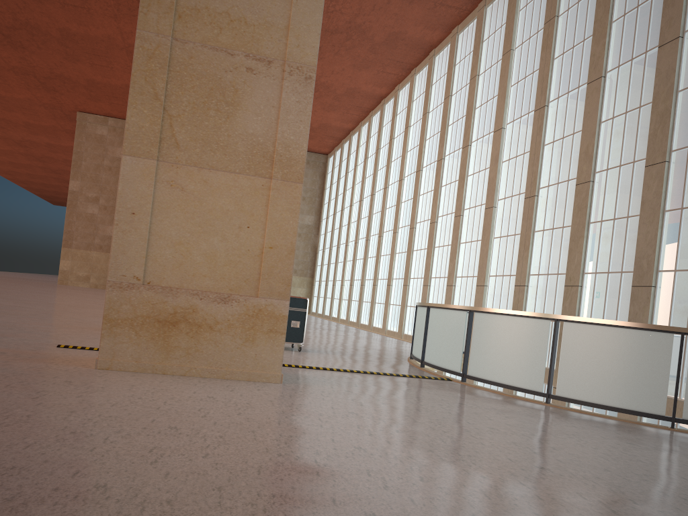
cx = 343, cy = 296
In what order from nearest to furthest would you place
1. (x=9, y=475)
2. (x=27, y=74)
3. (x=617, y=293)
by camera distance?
1. (x=9, y=475)
2. (x=617, y=293)
3. (x=27, y=74)

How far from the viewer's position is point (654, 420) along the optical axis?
52.8 ft

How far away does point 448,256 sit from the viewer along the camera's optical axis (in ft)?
101

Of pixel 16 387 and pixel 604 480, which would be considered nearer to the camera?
pixel 604 480

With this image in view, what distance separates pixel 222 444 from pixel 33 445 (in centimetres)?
168

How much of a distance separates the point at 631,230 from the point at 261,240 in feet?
41.1

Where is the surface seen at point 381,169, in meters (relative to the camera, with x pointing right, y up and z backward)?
(2.84, 9.53, -44.50)

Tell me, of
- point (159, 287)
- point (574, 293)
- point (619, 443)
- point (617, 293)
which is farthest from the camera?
point (574, 293)

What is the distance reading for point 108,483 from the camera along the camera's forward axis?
175 inches

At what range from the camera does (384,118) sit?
4537cm

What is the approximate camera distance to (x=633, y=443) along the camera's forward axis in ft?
27.9

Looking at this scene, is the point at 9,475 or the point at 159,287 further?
the point at 159,287

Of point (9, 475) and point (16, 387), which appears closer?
point (9, 475)

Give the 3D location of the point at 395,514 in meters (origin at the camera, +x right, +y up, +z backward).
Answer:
(0.39, -1.64, -4.49)

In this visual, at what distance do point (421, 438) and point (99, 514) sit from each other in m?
4.26

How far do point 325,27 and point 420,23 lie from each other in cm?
566

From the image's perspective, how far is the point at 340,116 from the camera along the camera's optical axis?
168ft

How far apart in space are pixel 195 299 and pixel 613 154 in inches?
589

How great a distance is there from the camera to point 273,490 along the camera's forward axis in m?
4.71

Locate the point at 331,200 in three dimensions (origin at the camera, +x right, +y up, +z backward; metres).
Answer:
(-1.28, 9.93, -61.25)

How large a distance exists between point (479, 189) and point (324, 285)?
33028 mm

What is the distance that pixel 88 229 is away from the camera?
196 ft

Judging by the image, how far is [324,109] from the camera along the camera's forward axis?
1956 inches
